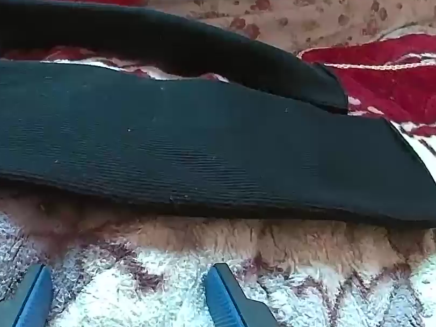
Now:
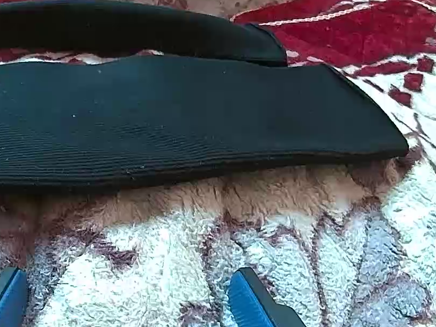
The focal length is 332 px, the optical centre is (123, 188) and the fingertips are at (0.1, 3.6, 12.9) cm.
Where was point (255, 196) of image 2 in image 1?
[290, 244]
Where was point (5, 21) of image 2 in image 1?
[78, 20]
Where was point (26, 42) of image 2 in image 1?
[95, 44]
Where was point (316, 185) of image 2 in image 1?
[352, 243]
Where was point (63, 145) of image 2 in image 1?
[114, 158]
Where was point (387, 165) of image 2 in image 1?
[425, 235]
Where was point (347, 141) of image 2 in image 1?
[390, 201]
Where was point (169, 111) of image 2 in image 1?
[224, 142]
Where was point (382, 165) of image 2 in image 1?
[421, 234]
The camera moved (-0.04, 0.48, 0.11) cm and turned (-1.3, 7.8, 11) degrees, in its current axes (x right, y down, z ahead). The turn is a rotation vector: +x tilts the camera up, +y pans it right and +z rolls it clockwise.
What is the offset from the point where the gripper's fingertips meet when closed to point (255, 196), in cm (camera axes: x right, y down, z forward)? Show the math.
Same point in image 1: (290, 244)
Lens distortion: too large to triangulate
Depth ≈ 13.9 cm
Right of the camera ≈ 5.9 cm
Down from the camera ≈ 0.4 cm
From the fingertips = (right, down, depth) − fingertips = (5.9, 0.4, 13.9) − (0.1, 3.6, 12.9) = (5.8, -3.2, 1.0) cm
Is that point where the fingertips would close? no
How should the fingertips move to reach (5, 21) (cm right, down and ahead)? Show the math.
Same point in image 1: (78, 20)
Lens distortion: too large to triangulate
Depth ≈ 23.0 cm
Right of the camera ≈ -9.5 cm
Down from the camera ≈ -13.4 cm
From the fingertips = (right, down, depth) − fingertips = (-9.5, -13.4, 23.0) − (0.1, 3.6, 12.9) = (-9.6, -17.0, 10.1) cm
Is that point where the fingertips would close? no
